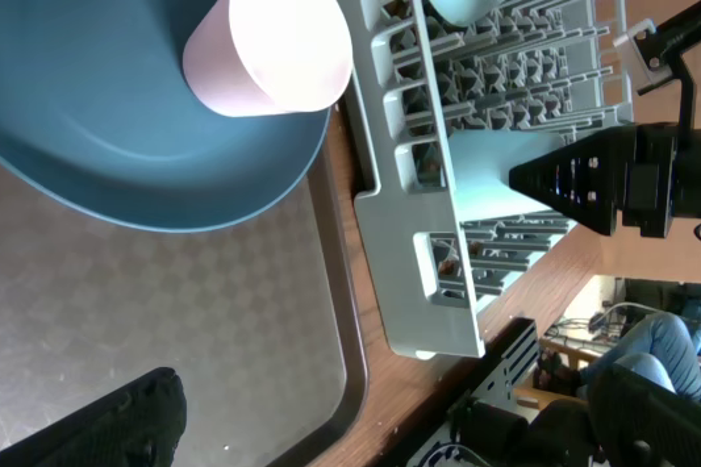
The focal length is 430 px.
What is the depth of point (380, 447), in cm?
40.9
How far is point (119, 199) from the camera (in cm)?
22.3
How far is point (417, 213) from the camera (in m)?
0.34
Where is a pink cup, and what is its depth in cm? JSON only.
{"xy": [267, 61], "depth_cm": 21.2}
